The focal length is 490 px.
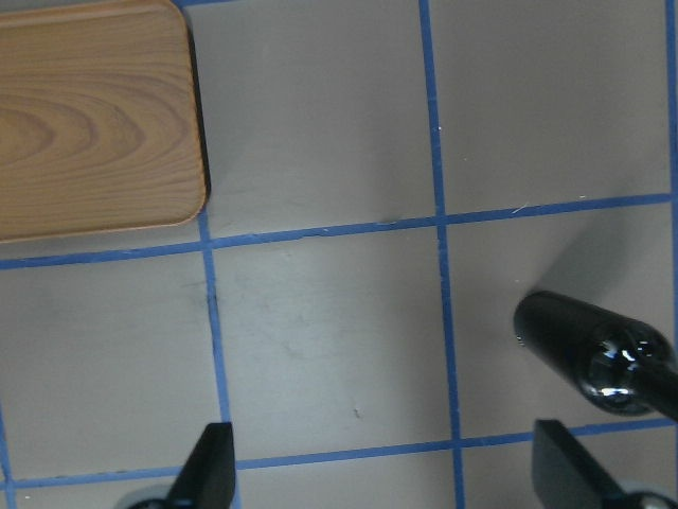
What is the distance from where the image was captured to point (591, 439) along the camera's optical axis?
20.63 inches

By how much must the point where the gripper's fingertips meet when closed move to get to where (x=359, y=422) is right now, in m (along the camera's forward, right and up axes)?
(0.359, 0.005, -0.121)

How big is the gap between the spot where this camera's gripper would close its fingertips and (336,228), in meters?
0.351

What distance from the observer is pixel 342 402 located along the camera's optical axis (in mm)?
518

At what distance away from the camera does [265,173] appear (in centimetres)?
49.5

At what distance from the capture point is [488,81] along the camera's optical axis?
48.7cm

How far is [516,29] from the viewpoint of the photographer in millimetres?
482

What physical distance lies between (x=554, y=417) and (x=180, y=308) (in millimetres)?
411

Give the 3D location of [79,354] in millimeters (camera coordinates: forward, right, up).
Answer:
(512, -276, -106)

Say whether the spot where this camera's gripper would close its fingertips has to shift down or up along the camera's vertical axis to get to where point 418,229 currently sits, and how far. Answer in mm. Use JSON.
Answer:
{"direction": "up", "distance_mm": 83}

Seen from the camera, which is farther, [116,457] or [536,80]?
[116,457]

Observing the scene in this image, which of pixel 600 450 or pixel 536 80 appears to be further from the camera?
pixel 600 450

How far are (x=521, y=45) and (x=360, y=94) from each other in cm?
16.6

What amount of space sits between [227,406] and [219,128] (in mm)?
288

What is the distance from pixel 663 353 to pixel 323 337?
0.298 metres

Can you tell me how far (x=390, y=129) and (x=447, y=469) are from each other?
363mm

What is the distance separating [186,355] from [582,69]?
496 millimetres

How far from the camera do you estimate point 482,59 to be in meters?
0.485

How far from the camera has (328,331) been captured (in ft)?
1.674

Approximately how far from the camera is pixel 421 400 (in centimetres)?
51.8

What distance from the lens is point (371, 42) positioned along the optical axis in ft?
1.584

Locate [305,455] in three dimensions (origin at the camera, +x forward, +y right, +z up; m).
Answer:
(0.523, -0.041, -0.216)

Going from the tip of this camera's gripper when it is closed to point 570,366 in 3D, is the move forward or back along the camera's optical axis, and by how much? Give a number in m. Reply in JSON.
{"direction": "forward", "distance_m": 0.221}

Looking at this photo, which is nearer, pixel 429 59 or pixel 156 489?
pixel 429 59

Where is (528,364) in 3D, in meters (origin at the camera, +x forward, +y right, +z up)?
(0.516, 0.194, -0.117)
